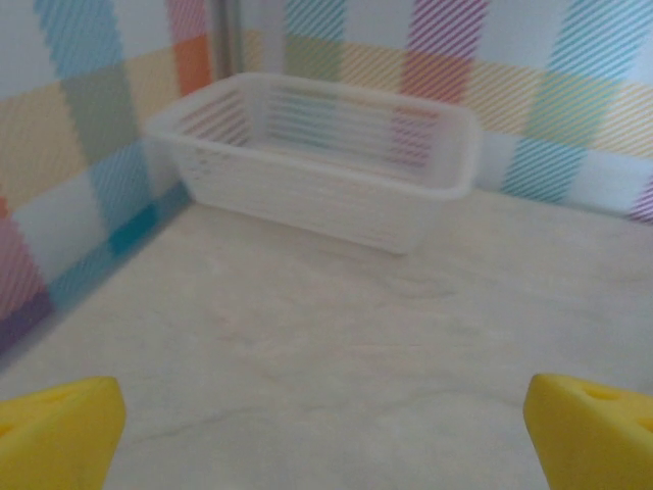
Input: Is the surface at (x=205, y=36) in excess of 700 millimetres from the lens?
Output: nope
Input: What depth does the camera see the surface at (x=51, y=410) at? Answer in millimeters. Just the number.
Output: 73
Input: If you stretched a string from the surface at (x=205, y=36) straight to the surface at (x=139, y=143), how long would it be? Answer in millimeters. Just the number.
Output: 195
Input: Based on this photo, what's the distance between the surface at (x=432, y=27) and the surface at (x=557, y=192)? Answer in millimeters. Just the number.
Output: 291
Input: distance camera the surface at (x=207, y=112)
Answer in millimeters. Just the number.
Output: 508
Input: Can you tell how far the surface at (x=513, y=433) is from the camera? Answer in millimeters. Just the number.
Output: 288
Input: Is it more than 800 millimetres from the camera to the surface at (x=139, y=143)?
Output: nope
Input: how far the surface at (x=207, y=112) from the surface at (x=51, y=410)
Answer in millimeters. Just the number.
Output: 488
